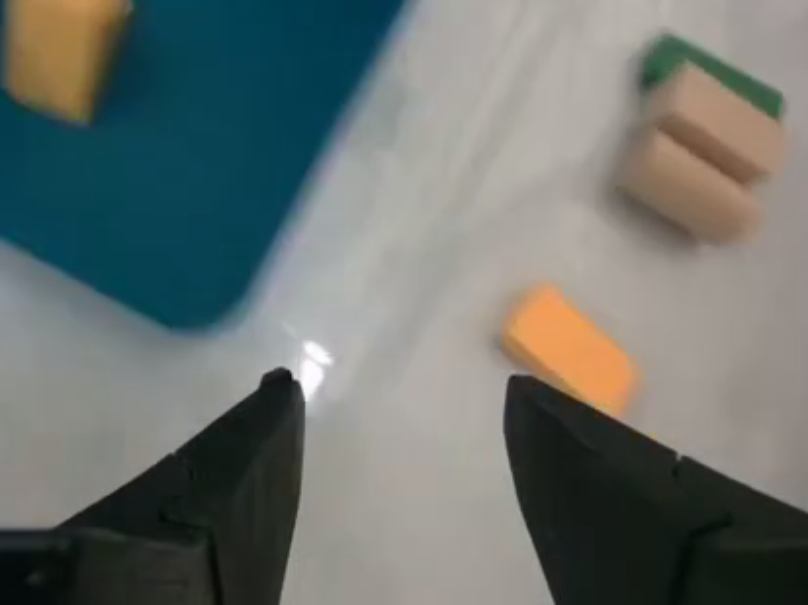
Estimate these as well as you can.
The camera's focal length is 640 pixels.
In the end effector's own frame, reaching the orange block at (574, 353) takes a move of 0.086 m right, 0.064 m down and 0.152 m forward.
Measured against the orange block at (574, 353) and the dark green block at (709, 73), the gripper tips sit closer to the orange block.
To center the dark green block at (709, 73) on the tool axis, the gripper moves 0.172 m right and 0.050 m up.
